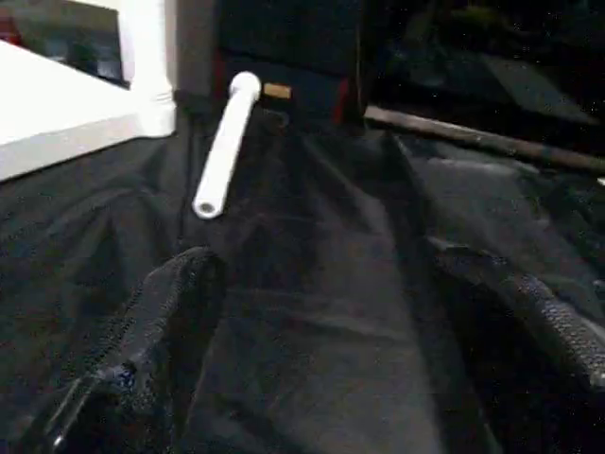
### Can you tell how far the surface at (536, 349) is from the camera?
6.9 cm

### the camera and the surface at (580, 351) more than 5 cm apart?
Yep

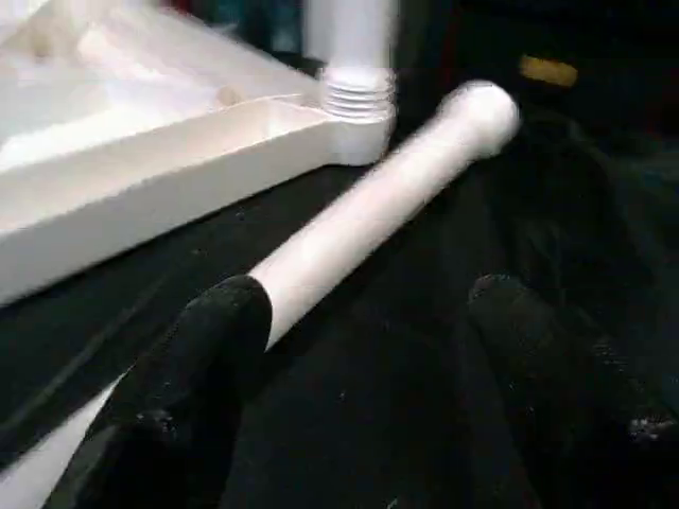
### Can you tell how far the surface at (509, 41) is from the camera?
53.3 cm

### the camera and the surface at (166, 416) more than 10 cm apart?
Nope

